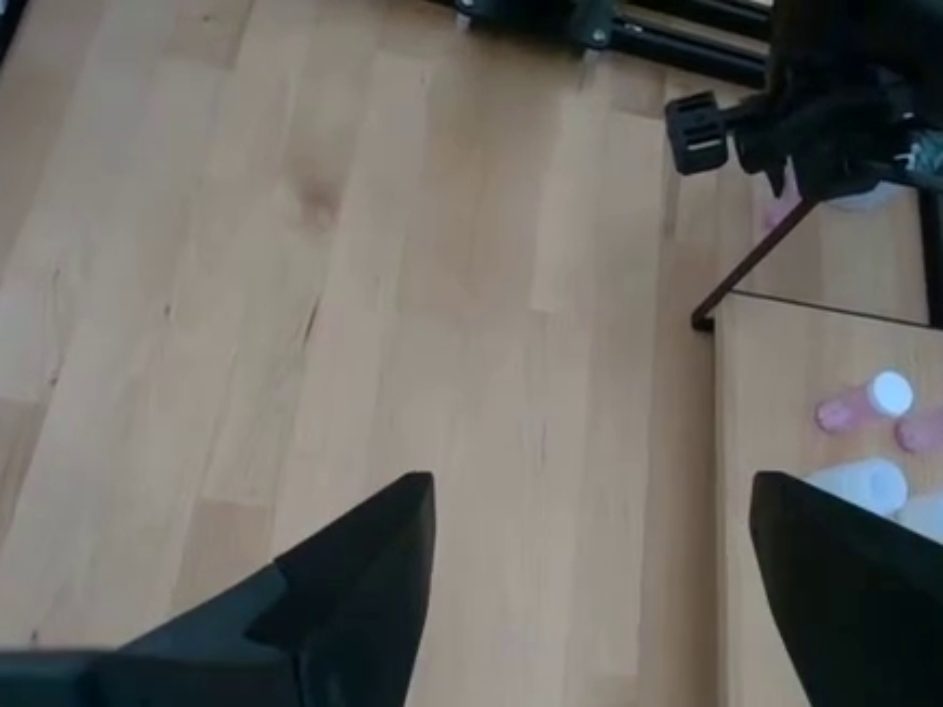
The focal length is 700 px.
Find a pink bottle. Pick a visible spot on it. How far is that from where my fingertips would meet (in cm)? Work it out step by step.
Where the fingertips would meet: at (582, 502), depth ~ 10.9 cm
Pink bottle: at (876, 400), depth ~ 41.9 cm
Ahead = object depth - fingertip depth = 41.9 - 10.9 = 31.0 cm
Right of the fingertips ~ 20.7 cm
Down from the fingertips ~ -0.8 cm
Total distance = sqrt(ahead**2 + right**2 + down**2) = sqrt(31.0**2 + 20.7**2 + (-0.8)**2) = 37.3 cm
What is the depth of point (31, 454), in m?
0.407
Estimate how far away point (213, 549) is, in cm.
41.3
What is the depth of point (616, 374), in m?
0.505
